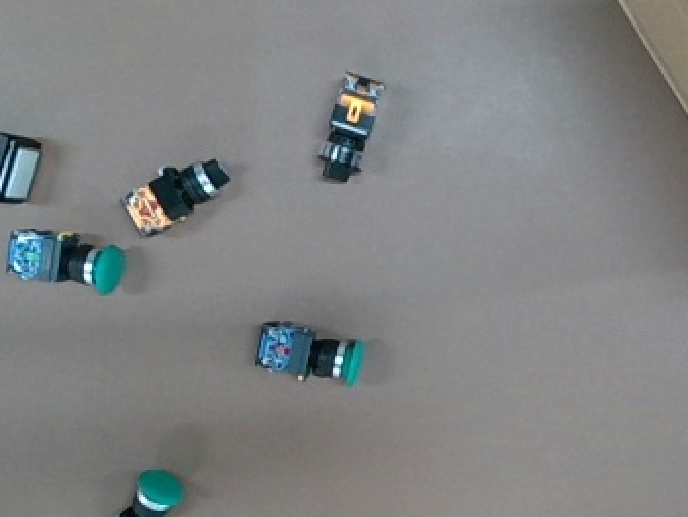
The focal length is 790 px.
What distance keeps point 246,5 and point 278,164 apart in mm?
118

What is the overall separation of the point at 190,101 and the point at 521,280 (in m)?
0.29

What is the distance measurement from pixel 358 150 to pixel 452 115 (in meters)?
0.08

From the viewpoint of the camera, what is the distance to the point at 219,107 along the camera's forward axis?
2.027 ft

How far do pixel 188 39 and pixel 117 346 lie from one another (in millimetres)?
243

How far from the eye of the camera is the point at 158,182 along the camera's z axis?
601 millimetres

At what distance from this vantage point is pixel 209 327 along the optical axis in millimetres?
634

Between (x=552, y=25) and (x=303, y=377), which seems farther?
(x=303, y=377)

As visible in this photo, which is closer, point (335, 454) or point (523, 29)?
point (523, 29)

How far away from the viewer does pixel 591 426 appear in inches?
24.47

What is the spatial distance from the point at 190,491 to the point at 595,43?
0.48 metres

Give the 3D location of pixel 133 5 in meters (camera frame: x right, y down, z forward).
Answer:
(-0.155, -0.187, 0.615)

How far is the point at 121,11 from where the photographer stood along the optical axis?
61.6 centimetres

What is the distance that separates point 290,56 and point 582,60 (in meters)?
0.22

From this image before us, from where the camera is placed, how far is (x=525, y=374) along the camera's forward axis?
24.46 inches

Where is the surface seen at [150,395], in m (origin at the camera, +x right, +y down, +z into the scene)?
(-0.156, 0.111, 0.643)

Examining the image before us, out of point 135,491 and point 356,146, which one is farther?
point 135,491

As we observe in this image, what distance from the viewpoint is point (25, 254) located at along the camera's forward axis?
608 mm

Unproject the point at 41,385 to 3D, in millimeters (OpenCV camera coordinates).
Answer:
(-243, 103, 648)

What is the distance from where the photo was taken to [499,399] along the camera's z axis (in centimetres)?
62.4

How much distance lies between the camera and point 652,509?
2.048 feet
